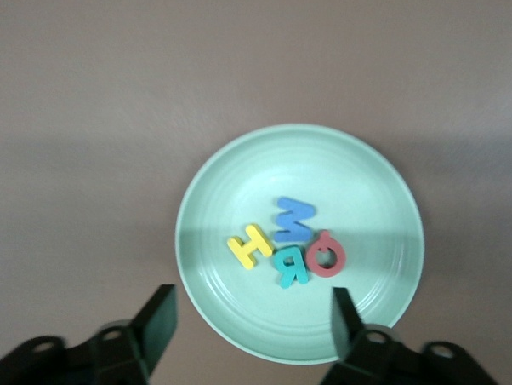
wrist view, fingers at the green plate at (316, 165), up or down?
up
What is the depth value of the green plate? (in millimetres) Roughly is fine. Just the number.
273
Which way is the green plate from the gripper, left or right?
right
